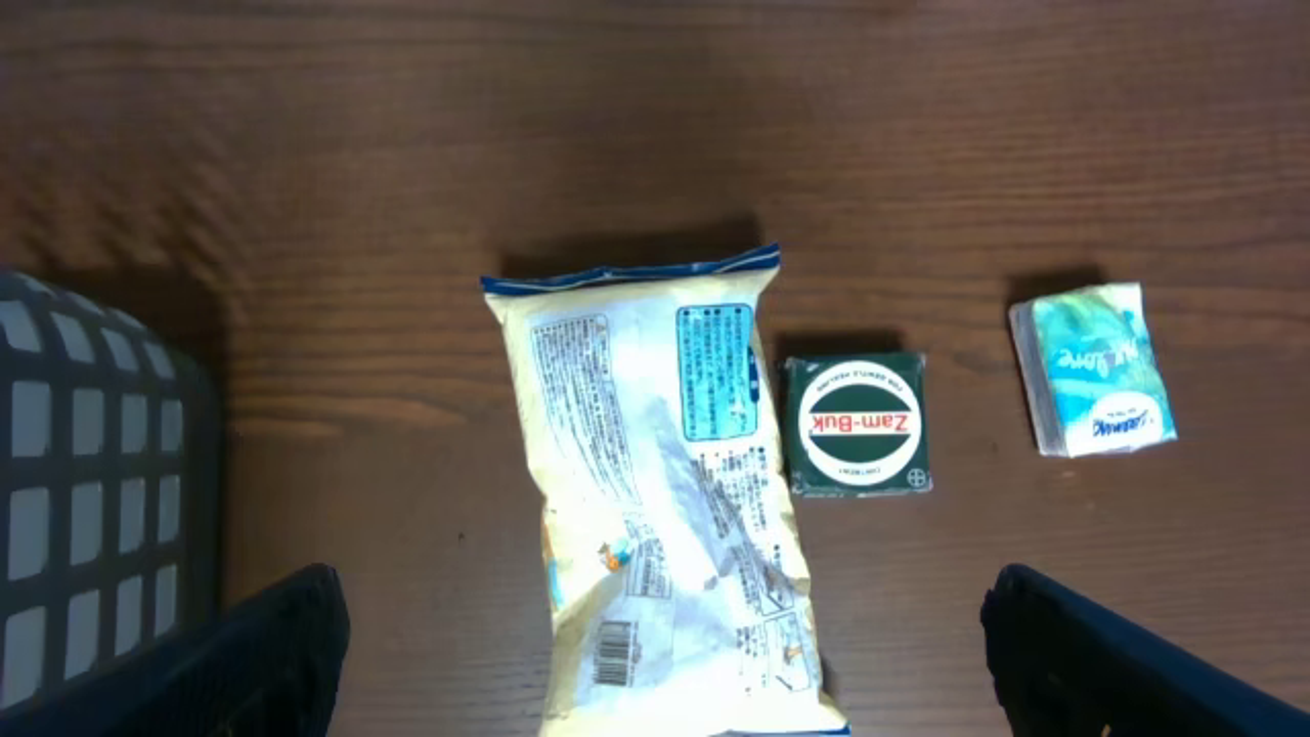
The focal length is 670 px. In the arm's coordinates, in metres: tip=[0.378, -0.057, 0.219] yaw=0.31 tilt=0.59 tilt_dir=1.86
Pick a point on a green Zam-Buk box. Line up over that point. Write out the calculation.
Green Zam-Buk box: at (856, 418)
Where the gripper would land: (650, 509)
Error right in the image ≈ 0.092 m
Error up in the image ≈ 0.039 m
Image right, in the arm's axes = (cos(yaw), sin(yaw)) = (cos(0.31), sin(0.31)) = (0.952, 0.305)
Image up, in the arm's axes = (-sin(yaw), cos(yaw)) = (-0.305, 0.952)
Move = error right · image right + error up · image up = 0.092 · (0.952, 0.305) + 0.039 · (-0.305, 0.952) = (0.076, 0.065) m
New position = tip + move = (0.378, -0.057) + (0.076, 0.065) = (0.454, 0.008) m
Distance to move = √(0.076² + 0.065²) = 0.100 m
Lined up already (within 0.02 m)? 0.100 ≥ 0.02, so no
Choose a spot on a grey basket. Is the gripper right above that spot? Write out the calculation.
Grey basket: at (111, 426)
Where the gripper would land: (650, 509)
Error right in the image ≈ -0.193 m
Error up in the image ≈ 0.030 m
Image right, in the arm's axes = (cos(yaw), sin(yaw)) = (cos(0.31), sin(0.31)) = (0.952, 0.305)
Image up, in the arm's axes = (-sin(yaw), cos(yaw)) = (-0.305, 0.952)
Move = error right · image right + error up · image up = -0.193 · (0.952, 0.305) + 0.030 · (-0.305, 0.952) = (-0.193, -0.030) m
New position = tip + move = (0.378, -0.057) + (-0.193, -0.030) = (0.185, -0.087) m
Distance to move = √((-0.193)² + (-0.030)²) = 0.195 m
Lined up (within 0.02 m)? 0.195 ≥ 0.02, so no
